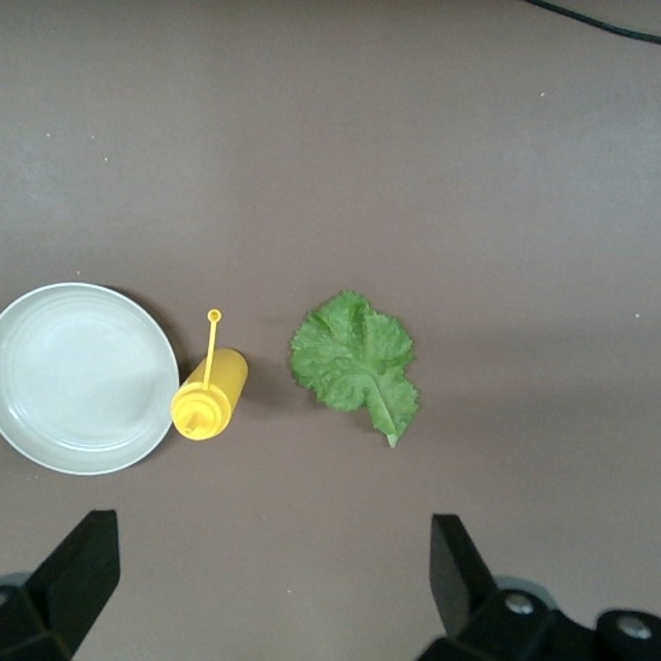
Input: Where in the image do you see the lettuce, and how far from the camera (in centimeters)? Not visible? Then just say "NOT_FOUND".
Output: <355, 361>, 54.8 centimeters
